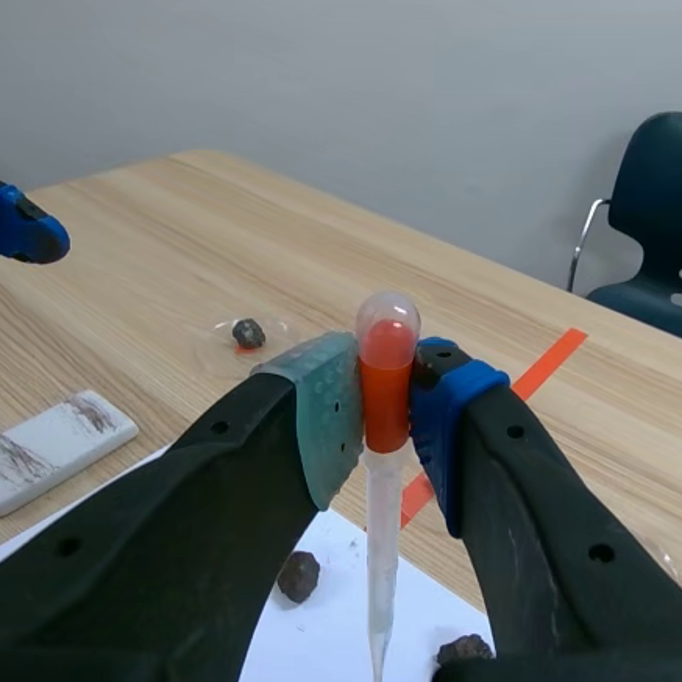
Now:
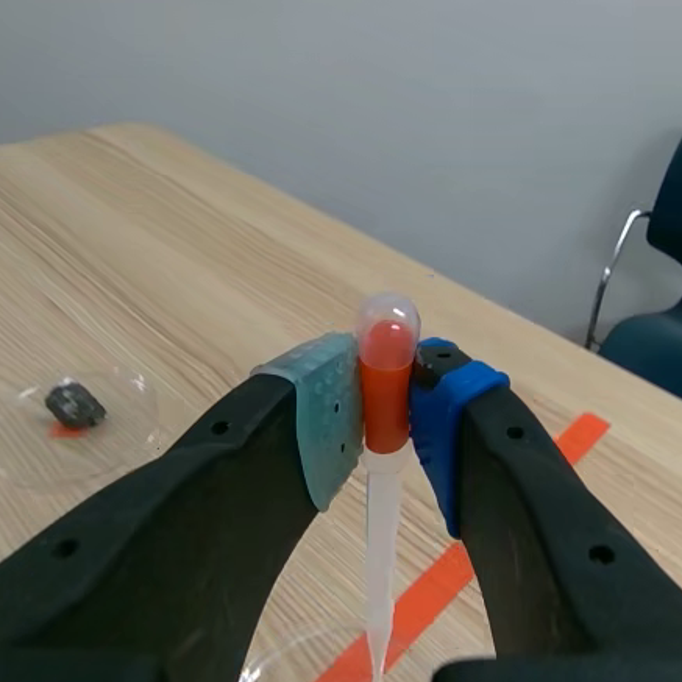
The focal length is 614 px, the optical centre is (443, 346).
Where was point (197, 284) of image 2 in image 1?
[294, 262]
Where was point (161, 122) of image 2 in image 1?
[198, 145]
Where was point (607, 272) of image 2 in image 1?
[578, 250]
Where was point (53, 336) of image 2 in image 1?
[211, 297]
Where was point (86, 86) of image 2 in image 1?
[133, 117]
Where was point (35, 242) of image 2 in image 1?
[169, 239]
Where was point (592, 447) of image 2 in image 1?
[577, 347]
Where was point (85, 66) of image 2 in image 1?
[133, 101]
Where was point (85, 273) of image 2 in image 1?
[214, 258]
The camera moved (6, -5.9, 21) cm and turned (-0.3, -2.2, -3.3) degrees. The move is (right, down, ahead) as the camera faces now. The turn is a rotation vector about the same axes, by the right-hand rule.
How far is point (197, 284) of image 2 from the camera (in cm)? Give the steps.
Match in image 1: (294, 262)
Lens distortion: small
With the camera's turn undone = (294, 262) rotated by (0.3, 2.2, 3.3) degrees = (324, 252)
Disparity in x = 324 - 197 = 127 px
Pixels from centre = 324 - 443 = -119 px
Depth = (focal length * move right - pixels from centre * move ahead) / disparity = (614 * 6 - (-119) * 21) / 127 = (3684 - (-2499)) / 127 = 6183 / 127 = 48.7 cm
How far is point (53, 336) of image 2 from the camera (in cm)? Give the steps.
Match in image 1: (211, 297)
Lens distortion: small
With the camera's turn undone = (211, 297) rotated by (0.3, 2.2, 3.3) degrees = (241, 282)
Disparity in x = 241 - 53 = 188 px
Pixels from centre = 241 - 443 = -202 px
Depth = (focal length * move right - pixels from centre * move ahead) / disparity = (614 * 6 - (-202) * 21) / 188 = (3684 - (-4242)) / 188 = 7926 / 188 = 42.2 cm
